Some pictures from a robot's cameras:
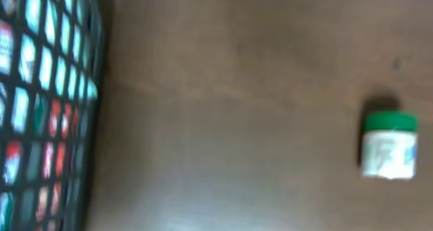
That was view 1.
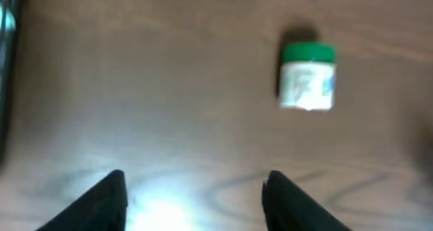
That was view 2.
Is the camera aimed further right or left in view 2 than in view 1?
right
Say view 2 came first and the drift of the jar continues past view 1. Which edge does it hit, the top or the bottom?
the bottom
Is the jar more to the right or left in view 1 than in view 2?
right
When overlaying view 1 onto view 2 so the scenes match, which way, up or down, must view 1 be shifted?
up
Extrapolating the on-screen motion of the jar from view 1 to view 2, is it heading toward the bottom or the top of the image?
the top
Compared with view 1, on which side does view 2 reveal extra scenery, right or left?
right
